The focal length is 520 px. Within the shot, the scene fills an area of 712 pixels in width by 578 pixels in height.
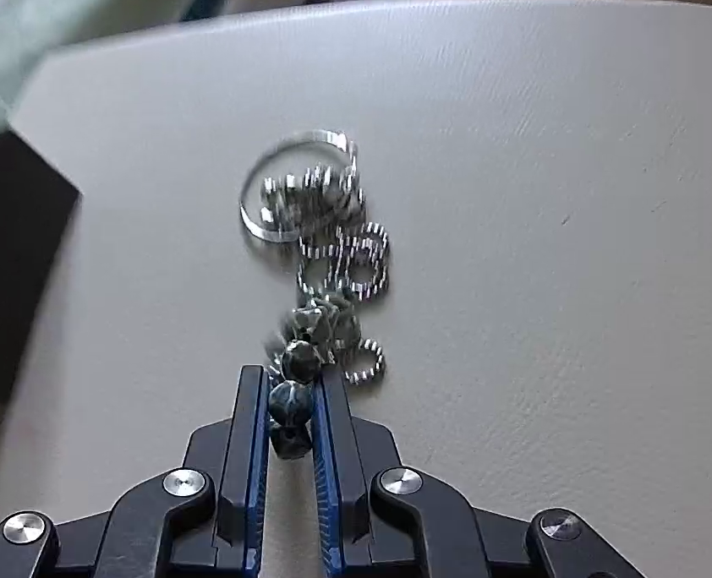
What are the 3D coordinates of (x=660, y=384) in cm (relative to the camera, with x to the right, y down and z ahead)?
(9.5, 3.1, 14.0)

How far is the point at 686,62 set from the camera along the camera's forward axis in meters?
0.178

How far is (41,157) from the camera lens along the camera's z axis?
211mm

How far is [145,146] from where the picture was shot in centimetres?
23.7

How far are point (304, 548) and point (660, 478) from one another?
0.111 m

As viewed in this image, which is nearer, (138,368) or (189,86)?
(138,368)

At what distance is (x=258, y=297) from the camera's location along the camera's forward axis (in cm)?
18.8

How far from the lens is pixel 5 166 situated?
19.0cm

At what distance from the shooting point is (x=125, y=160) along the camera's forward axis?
237 millimetres

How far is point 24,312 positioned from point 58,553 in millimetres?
190

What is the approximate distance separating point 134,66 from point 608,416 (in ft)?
0.977

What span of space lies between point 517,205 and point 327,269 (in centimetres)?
7.1

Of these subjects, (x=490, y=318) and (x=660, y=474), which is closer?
(x=660, y=474)

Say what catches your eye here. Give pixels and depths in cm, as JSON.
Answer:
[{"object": "white table", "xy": [572, 193], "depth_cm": 17.3}]

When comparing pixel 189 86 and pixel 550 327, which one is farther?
pixel 189 86

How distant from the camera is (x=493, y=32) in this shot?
0.691 feet

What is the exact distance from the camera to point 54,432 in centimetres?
18.5

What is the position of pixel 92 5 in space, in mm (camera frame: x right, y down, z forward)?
(-222, -246, 360)
